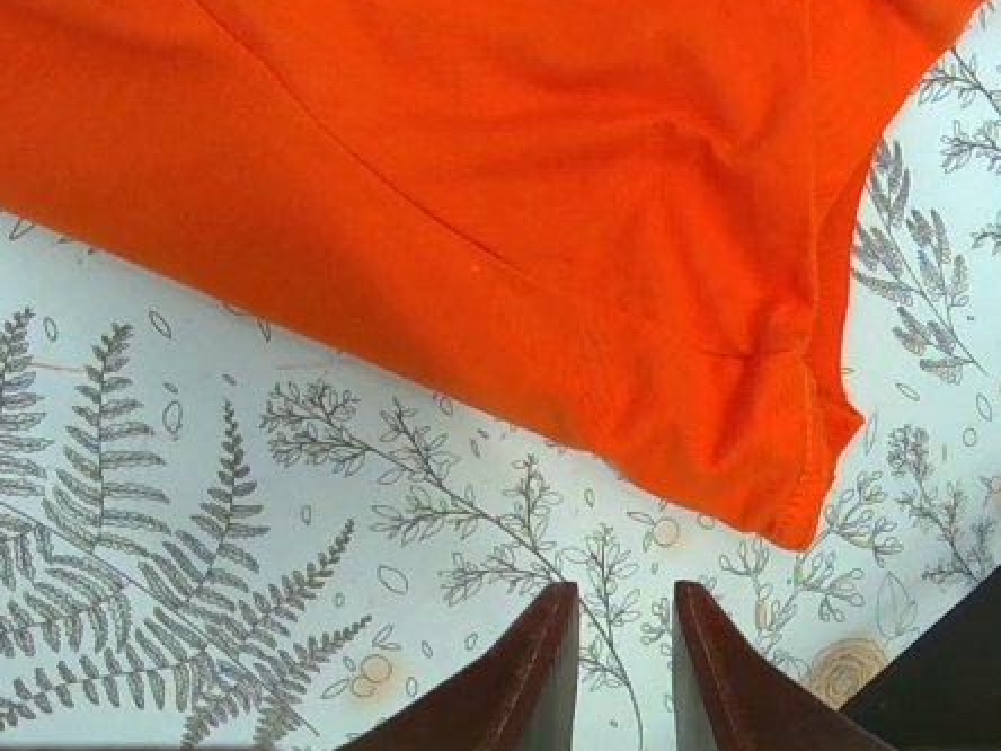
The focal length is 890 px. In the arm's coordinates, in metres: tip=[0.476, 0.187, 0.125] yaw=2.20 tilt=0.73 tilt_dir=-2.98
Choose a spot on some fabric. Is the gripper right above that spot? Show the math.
Fabric: at (548, 174)
Where the gripper would land: (484, 474)
Offset right in the picture ≈ 0.018 m
Offset up in the picture ≈ 0.079 m
Picture right, in the arm's axes = (cos(yaw), sin(yaw)) = (cos(2.20), sin(2.20)) = (-0.589, 0.808)
Picture up, in the arm's axes = (-sin(yaw), cos(yaw)) = (-0.808, -0.589)
Move = offset right · picture right + offset up · picture up = 0.018 · (-0.589, 0.808) + 0.079 · (-0.808, -0.589) = (-0.074, -0.032) m
New position = tip + move = (0.476, 0.187) + (-0.074, -0.032) = (0.402, 0.155) m
Distance to move = √((-0.074)² + (-0.032)²) = 0.081 m
Lined up (within 0.02 m)? 0.081 ≥ 0.02, so no
